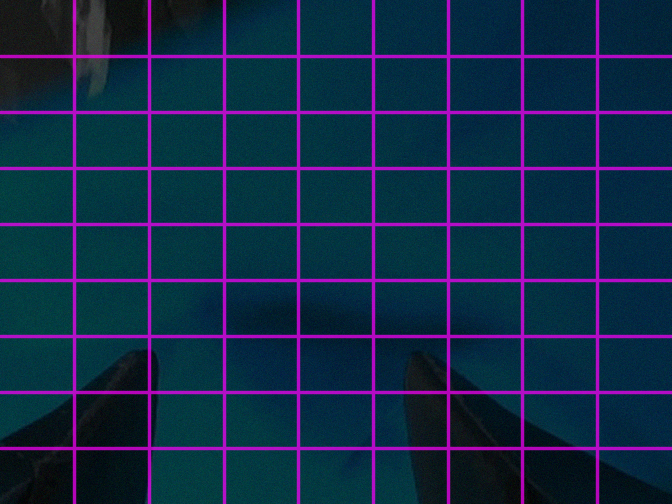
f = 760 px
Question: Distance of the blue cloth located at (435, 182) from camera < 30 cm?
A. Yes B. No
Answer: A. Yes

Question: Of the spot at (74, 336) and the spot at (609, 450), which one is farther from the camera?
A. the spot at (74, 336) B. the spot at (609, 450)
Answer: A. the spot at (74, 336)

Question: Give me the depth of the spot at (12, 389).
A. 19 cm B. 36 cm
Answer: B. 36 cm

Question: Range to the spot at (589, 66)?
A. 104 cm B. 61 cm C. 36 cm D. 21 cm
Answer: D. 21 cm

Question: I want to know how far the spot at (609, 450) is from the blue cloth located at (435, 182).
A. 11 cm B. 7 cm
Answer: A. 11 cm

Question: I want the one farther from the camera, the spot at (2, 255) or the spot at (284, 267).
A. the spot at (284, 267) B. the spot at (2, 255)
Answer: B. the spot at (2, 255)

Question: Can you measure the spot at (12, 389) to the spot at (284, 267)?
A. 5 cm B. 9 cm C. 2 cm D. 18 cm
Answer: D. 18 cm

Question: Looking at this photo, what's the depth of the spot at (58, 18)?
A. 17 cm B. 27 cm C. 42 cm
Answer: B. 27 cm

